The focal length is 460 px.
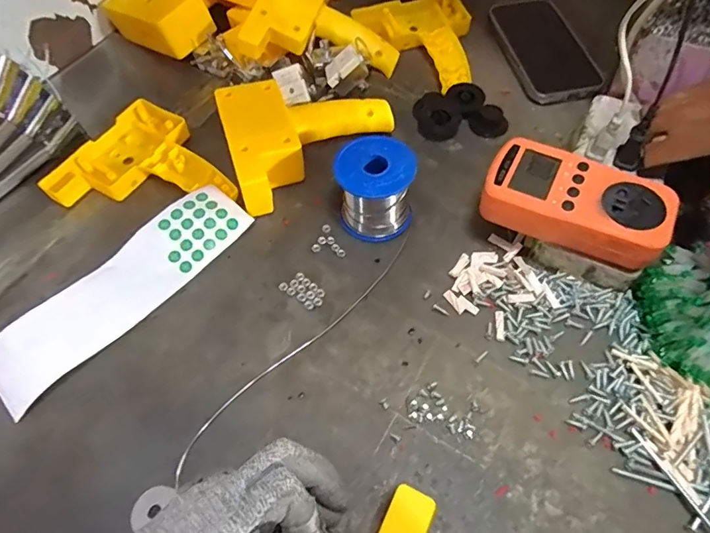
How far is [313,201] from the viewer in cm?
41.4

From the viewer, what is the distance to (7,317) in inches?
14.02

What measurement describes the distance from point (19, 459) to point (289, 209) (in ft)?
0.868

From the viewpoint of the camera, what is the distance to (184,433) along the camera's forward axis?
1.027 feet

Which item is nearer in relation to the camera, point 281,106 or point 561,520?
point 561,520

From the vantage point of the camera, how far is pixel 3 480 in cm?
30.9

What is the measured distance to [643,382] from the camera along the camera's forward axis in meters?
0.312

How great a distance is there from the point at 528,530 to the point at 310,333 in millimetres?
192

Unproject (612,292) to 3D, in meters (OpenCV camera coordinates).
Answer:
(0.199, 0.020, 0.346)

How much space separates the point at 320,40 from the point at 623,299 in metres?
0.377

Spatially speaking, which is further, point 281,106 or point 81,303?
point 281,106

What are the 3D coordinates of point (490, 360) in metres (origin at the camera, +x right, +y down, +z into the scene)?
(0.099, 0.069, 0.330)

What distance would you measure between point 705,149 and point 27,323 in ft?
1.721

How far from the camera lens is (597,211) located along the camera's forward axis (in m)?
0.313

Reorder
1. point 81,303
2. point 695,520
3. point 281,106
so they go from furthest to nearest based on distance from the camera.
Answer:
point 281,106, point 81,303, point 695,520

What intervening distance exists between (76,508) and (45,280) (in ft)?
0.599

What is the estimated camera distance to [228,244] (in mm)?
385

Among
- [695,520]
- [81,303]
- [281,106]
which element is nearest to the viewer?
[695,520]

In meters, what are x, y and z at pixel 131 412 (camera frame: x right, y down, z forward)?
(-0.155, 0.102, 0.322)

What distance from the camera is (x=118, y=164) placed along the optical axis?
0.443m

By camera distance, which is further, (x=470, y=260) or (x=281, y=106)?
(x=281, y=106)

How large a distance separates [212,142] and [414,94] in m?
0.216

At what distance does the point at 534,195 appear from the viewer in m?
0.326
